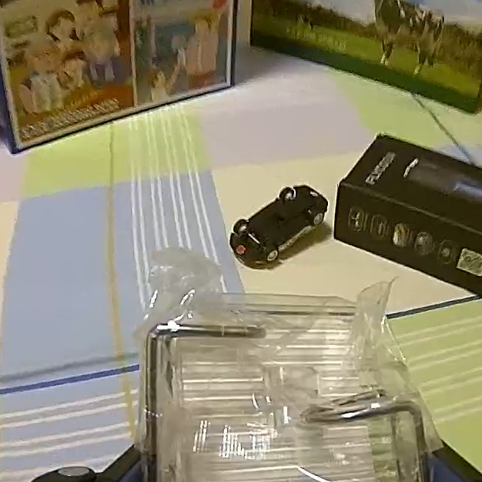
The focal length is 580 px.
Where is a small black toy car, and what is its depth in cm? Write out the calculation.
Position in the image: (261, 237)
Opposite edges: (236, 255), (321, 195)
Size in pixels = √((321 - 236)² + (255 - 195)²) = 104 px
Physical size ≈ 6.7 cm
Depth = focal length × physical size / size in pixels = 580 × 6.7 / 104 = 37.4 cm
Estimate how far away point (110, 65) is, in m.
0.433
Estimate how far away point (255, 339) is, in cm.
16.0
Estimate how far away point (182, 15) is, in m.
0.445
